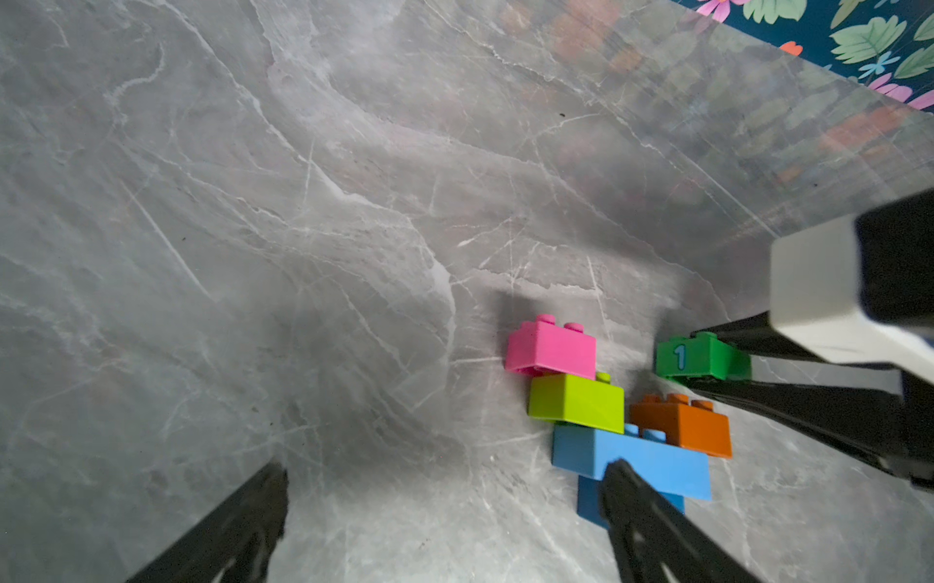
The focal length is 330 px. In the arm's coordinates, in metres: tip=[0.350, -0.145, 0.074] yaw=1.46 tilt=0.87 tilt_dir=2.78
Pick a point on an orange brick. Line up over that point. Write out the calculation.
Orange brick: at (695, 428)
Where the gripper would land: (414, 458)
Gap right in the image: about 0.132 m
Gap up in the image: about 0.012 m
Image right, in the arm's axes = (cos(yaw), sin(yaw)) = (cos(1.46), sin(1.46)) = (0.111, 0.994)
Image up, in the arm's axes = (-sin(yaw), cos(yaw)) = (-0.994, 0.111)
Move = gap right * image right + gap up * image up = 0.132 * (0.111, 0.994) + 0.012 * (-0.994, 0.111) = (0.003, 0.133) m
Target = tip + move = (0.350, -0.145) + (0.003, 0.133) = (0.353, -0.012) m
Length of the move = sqrt(0.003^2 + 0.133^2) = 0.133 m
Lined up before the move (within 0.02 m)? 0.133 >= 0.02, so no
